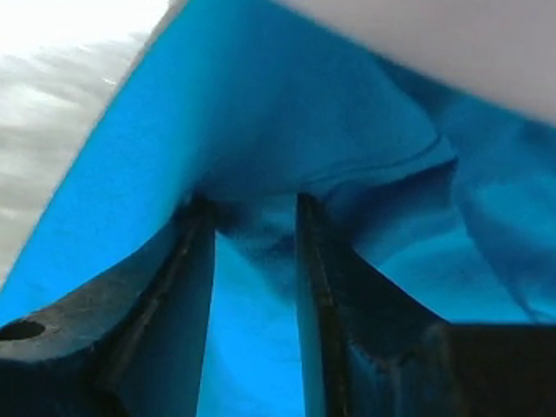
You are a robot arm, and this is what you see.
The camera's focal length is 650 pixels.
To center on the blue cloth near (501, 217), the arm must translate right.
